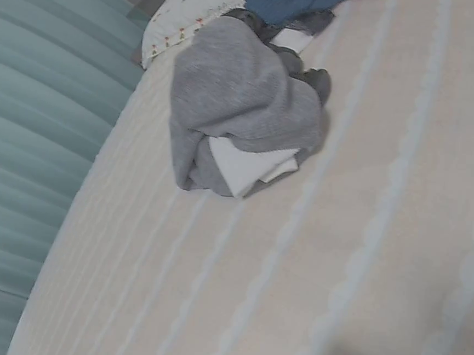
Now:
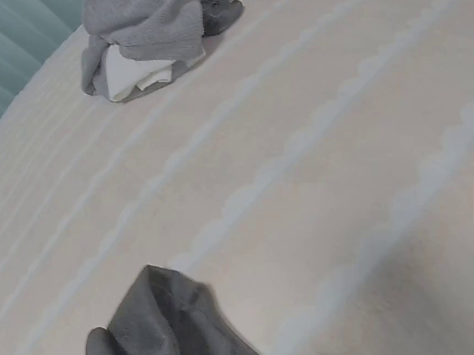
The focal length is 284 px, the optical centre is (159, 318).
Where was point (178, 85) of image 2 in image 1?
[310, 174]
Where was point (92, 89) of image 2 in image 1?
[191, 184]
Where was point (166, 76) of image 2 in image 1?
[292, 166]
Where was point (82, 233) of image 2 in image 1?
[260, 351]
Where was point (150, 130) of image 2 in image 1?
[303, 228]
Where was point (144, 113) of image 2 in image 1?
[282, 208]
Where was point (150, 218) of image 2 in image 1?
[354, 331]
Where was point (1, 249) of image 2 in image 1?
out of view
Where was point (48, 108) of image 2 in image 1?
[131, 207]
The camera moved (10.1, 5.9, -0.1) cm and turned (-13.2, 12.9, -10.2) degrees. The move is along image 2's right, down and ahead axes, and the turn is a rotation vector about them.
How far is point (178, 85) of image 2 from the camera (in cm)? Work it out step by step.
In image 1: (310, 174)
Lens distortion: too large to triangulate
Depth ≈ 23.0 cm
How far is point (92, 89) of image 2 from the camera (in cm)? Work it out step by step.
In image 1: (191, 184)
Lens distortion: too large to triangulate
Depth ≈ 33.3 cm
